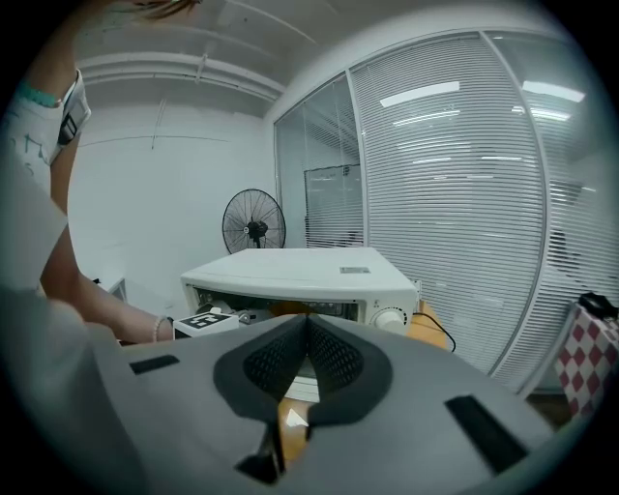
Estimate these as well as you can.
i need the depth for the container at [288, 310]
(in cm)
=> 37.7 centimetres.
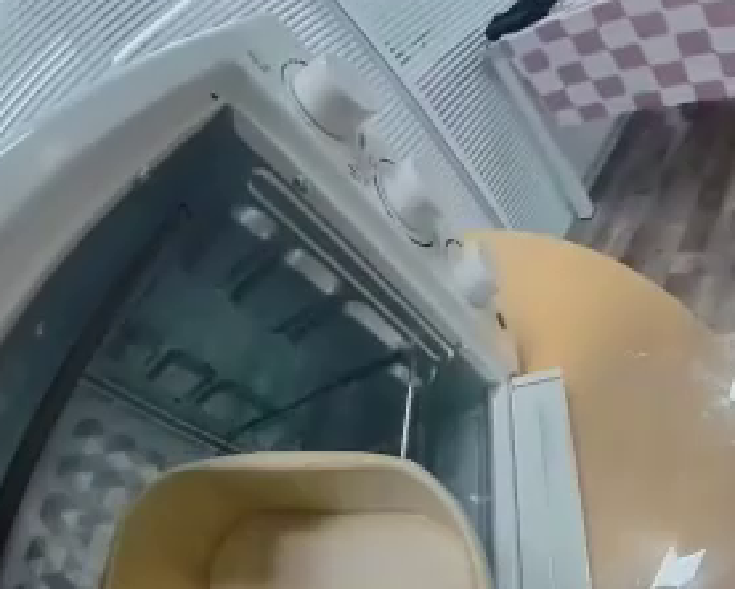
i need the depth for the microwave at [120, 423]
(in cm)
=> 29.6 centimetres.
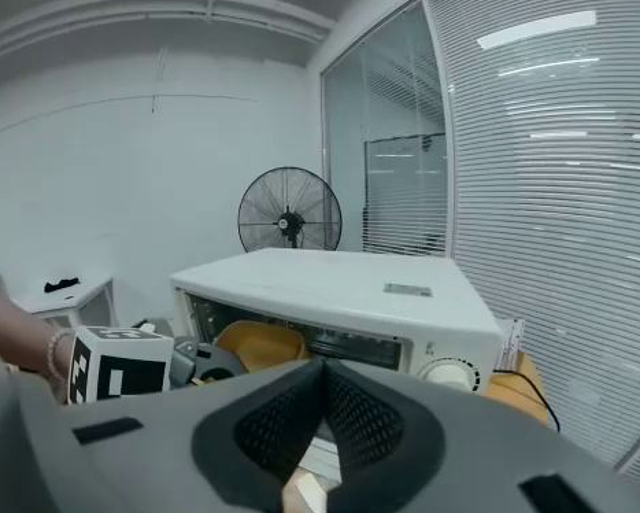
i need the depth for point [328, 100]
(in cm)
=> 154.1 centimetres.
